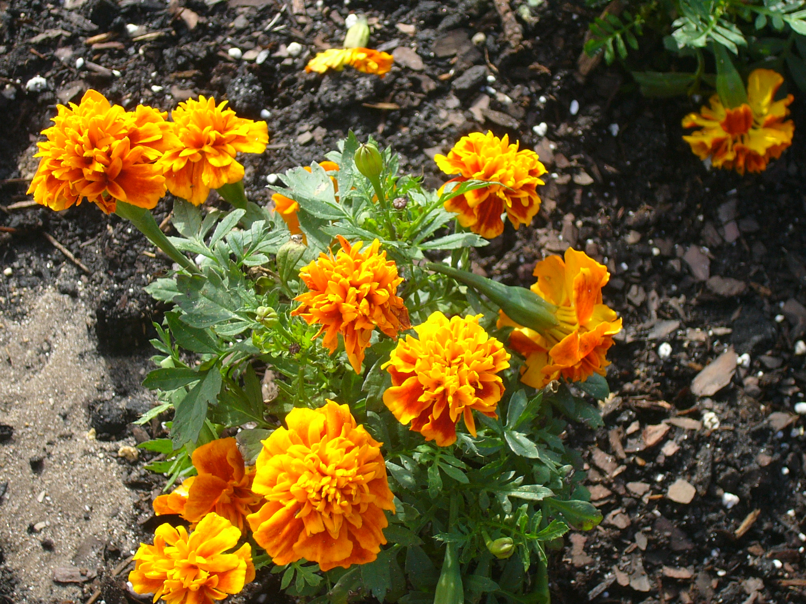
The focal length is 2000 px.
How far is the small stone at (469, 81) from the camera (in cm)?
103.0
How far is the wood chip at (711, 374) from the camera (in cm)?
84.8
